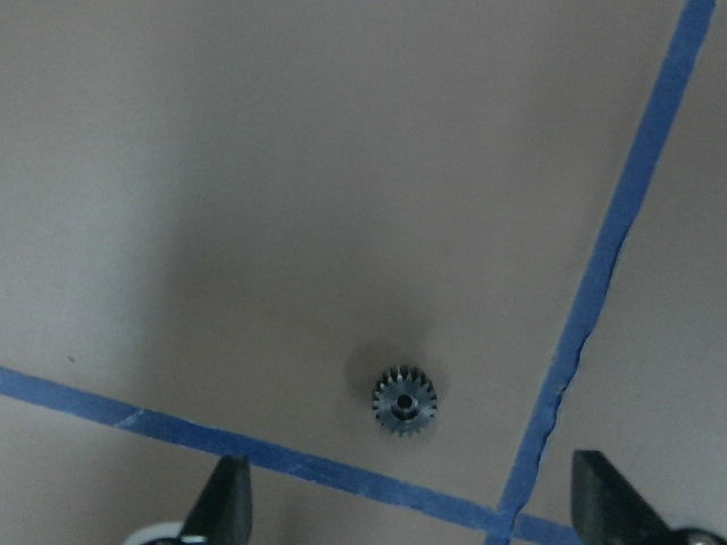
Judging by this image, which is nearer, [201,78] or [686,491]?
[201,78]

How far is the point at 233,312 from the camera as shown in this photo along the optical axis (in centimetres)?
18.2

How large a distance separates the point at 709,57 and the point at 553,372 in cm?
11.5

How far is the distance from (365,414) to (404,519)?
0.043 meters

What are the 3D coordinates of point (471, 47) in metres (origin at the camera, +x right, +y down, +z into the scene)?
(0.034, -0.073, 0.168)

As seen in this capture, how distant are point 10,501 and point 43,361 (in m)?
0.057

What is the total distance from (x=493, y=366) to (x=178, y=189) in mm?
123

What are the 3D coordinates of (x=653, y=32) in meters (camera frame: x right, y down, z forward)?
(0.092, -0.077, 0.167)

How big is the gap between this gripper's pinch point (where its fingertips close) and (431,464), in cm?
3.4

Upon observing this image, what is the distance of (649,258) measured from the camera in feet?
0.584

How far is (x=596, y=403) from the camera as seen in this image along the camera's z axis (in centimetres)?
18.6

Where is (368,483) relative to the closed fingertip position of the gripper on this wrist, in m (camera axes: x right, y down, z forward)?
(-0.012, 0.018, 0.031)

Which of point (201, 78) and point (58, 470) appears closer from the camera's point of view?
point (201, 78)

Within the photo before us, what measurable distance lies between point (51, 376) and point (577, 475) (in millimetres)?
175

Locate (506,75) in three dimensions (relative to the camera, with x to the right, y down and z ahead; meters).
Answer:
(0.045, -0.064, 0.170)

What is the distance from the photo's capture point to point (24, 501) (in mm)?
194

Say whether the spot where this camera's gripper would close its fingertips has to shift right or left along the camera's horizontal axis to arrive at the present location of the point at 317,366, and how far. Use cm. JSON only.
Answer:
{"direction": "left", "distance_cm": 3.0}

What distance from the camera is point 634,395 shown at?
0.185m

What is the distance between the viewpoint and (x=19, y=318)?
0.183m

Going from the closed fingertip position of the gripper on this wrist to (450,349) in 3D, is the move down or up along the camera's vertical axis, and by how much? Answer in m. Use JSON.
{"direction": "up", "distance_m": 0.031}

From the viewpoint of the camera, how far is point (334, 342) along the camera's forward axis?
18.4 centimetres

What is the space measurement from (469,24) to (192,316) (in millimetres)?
133

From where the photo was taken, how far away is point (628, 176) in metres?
0.174

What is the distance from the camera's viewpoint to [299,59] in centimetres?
16.9
